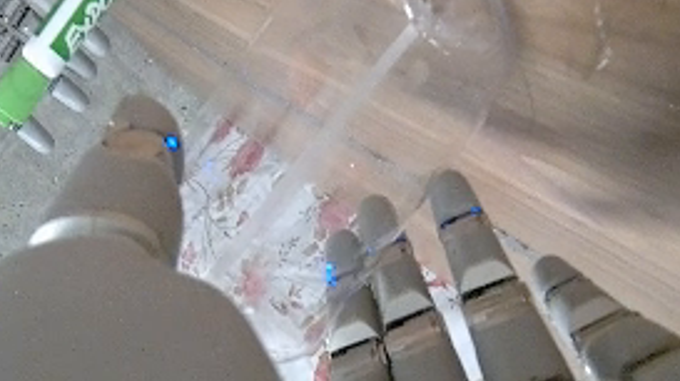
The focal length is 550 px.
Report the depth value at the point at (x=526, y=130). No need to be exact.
That's 0.19 m.
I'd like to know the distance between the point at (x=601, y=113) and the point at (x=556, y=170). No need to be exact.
Roughly 0.05 m in a straight line.
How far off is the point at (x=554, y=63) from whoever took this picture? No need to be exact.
0.15 m, roughly.
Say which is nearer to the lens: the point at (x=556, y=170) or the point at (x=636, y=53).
The point at (x=636, y=53) is closest.
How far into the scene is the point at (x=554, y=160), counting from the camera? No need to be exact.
Looks like 0.19 m.
